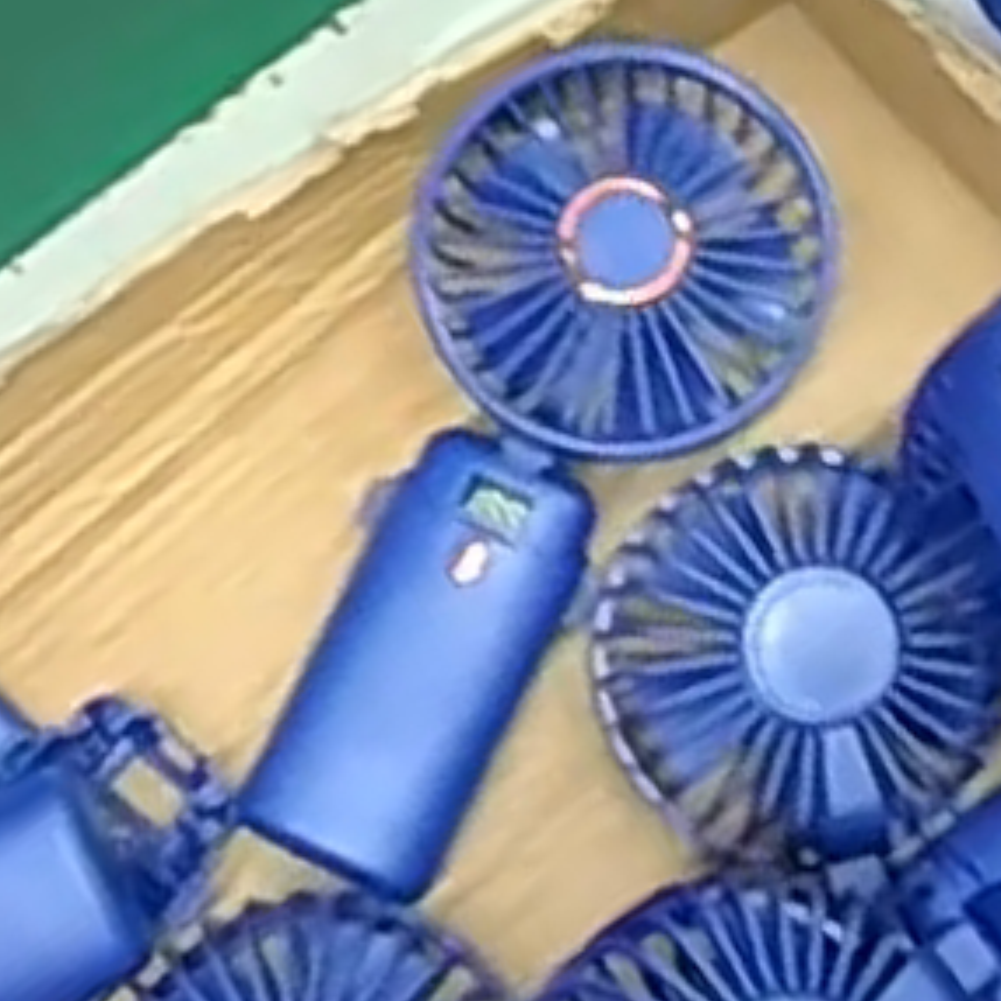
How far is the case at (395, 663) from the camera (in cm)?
47.1
